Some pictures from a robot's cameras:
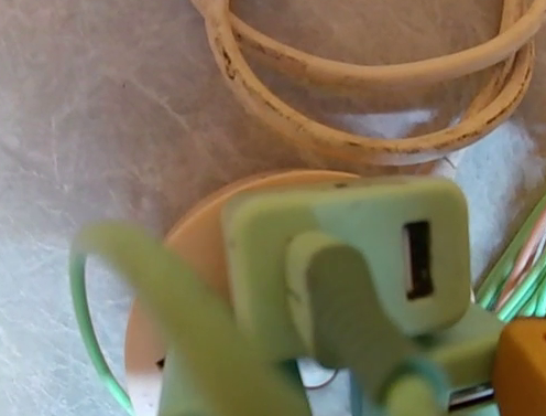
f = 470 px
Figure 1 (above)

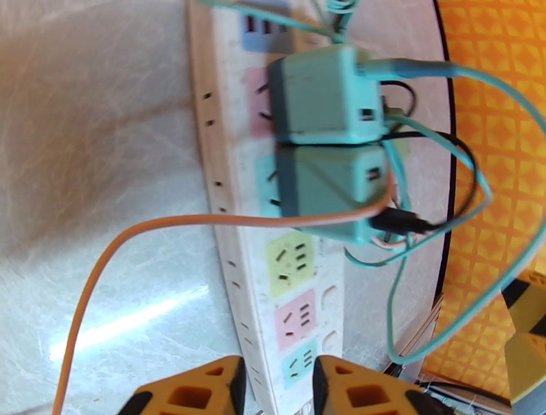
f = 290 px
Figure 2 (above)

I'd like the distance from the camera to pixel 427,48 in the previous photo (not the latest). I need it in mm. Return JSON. {"result_mm": 139}
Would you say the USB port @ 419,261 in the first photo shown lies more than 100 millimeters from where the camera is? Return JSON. {"result": false}
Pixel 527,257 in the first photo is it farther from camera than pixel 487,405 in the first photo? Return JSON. {"result": true}
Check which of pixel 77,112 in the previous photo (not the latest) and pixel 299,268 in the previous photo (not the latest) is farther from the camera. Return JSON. {"result": "pixel 77,112 in the previous photo (not the latest)"}
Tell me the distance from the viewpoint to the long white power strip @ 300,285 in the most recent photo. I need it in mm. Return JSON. {"result_mm": 166}
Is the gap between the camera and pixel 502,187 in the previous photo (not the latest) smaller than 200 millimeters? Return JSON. {"result": true}
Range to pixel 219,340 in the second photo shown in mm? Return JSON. {"result_mm": 173}
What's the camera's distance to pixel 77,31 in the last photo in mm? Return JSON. {"result_mm": 82}
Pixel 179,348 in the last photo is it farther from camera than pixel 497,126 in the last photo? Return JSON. {"result": false}
